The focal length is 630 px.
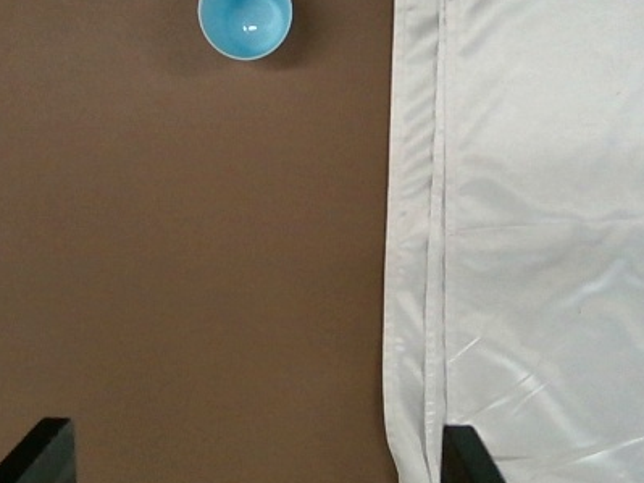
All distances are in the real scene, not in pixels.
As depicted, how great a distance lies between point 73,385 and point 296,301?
255 millimetres

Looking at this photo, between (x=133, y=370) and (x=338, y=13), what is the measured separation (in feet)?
1.358

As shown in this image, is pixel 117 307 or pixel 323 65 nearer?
pixel 323 65

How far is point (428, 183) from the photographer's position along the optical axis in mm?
605

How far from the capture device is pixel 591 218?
0.613 m

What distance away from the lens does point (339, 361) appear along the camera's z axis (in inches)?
25.50

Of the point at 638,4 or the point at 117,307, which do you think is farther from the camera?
the point at 117,307

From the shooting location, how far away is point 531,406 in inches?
25.76

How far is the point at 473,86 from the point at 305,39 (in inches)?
6.42

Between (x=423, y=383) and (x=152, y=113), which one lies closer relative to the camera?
(x=152, y=113)

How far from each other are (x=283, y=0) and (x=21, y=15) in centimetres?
25.7

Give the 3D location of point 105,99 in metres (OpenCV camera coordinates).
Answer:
(-0.209, -0.137, 0.591)

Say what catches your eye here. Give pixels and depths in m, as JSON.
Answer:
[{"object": "cup", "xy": [246, 8], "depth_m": 0.557}]

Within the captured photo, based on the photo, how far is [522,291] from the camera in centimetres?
62.8

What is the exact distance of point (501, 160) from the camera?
60.0 cm

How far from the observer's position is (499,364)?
0.644 metres

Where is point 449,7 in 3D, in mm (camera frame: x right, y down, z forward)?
(117, -215, 570)

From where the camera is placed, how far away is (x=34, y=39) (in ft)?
1.896
